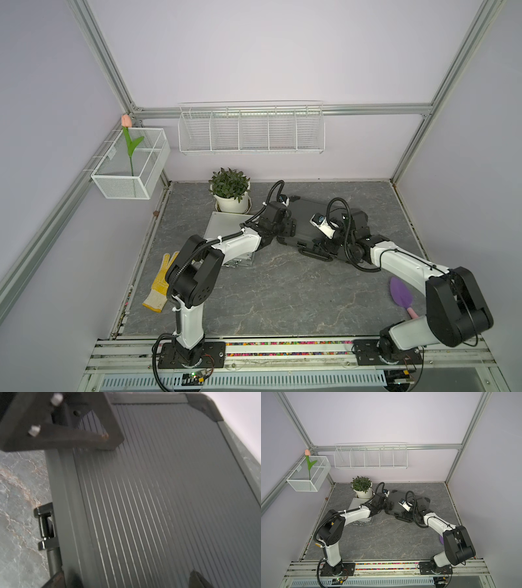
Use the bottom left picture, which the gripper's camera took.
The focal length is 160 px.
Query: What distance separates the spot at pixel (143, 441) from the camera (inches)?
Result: approximately 6.0 in
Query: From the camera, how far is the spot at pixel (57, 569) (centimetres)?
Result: approximately 13.5 cm
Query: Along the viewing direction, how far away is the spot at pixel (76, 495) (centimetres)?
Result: approximately 10.7 cm
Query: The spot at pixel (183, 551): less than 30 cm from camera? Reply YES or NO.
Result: YES
